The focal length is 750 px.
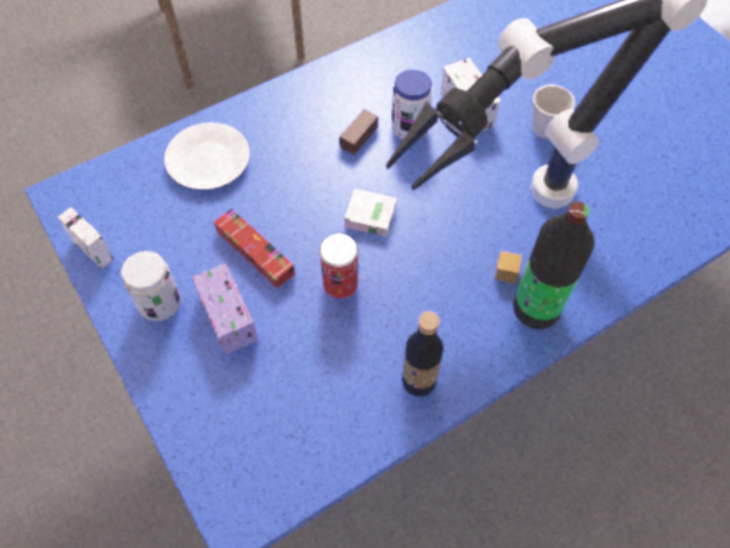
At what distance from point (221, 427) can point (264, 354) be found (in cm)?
14.7

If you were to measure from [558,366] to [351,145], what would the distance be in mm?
869

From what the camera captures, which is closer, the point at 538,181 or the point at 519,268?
the point at 519,268

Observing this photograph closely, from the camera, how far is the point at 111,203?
1.473 metres

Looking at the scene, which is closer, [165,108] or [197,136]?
[197,136]

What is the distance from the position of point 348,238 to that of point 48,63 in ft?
5.639

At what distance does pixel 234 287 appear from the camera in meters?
1.300

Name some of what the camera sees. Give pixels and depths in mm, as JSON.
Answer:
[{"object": "bottle", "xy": [554, 268], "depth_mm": 1159}, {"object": "can", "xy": [339, 265], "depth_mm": 1265}, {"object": "block", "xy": [358, 132], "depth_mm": 1520}, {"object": "box", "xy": [86, 237], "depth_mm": 1338}]

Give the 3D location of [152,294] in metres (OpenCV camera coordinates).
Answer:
(-0.356, 0.034, 1.261)

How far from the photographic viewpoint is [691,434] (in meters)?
1.875

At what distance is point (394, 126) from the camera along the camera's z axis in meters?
1.537

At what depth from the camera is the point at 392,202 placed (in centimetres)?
144.3

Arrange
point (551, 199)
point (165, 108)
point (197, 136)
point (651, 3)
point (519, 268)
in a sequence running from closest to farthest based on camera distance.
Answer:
point (651, 3) < point (519, 268) < point (551, 199) < point (197, 136) < point (165, 108)

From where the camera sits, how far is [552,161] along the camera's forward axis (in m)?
1.395

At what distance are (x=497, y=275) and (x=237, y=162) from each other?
22.28 inches

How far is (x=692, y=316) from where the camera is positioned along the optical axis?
6.707 ft

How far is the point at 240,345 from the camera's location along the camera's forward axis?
131.0 centimetres

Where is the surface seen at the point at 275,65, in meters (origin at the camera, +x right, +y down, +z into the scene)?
(-0.300, -0.699, 2.517)
